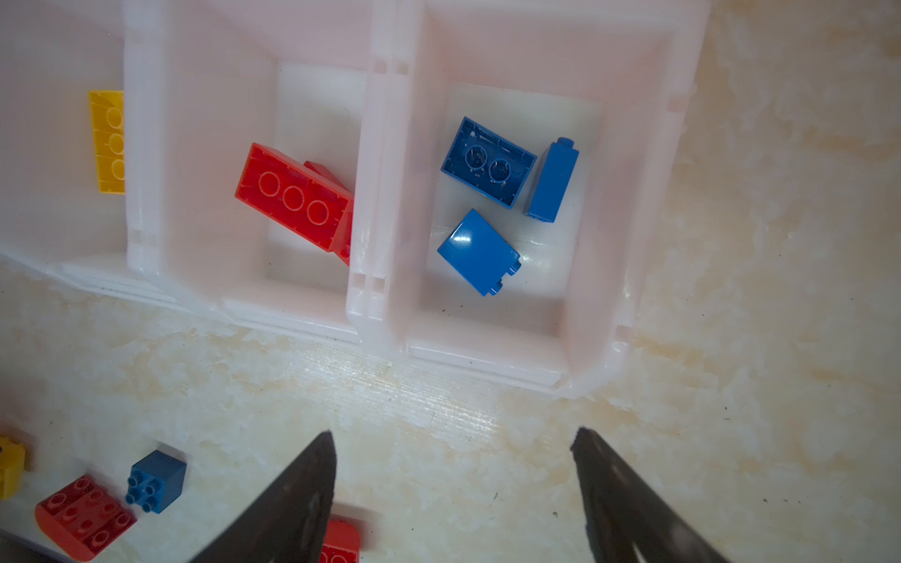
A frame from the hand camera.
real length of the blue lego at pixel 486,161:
48 millimeters
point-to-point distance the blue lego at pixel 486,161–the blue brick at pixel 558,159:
42 millimeters
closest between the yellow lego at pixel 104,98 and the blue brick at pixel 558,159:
the blue brick
